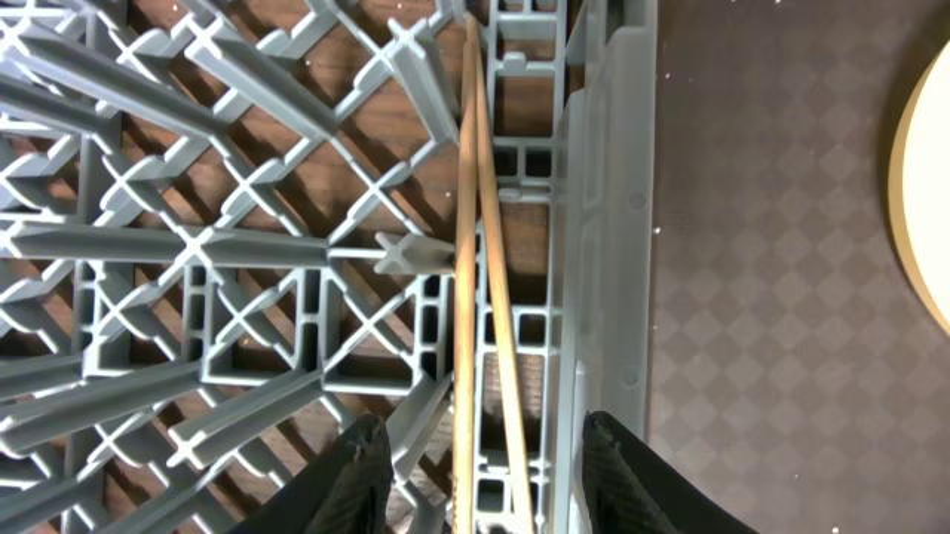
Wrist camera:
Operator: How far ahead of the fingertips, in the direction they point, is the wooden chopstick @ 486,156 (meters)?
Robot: 0.117 m
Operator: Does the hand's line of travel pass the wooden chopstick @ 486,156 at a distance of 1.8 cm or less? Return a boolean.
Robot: false
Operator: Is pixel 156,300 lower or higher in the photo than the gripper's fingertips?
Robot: higher
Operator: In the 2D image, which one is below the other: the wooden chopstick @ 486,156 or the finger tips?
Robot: the finger tips
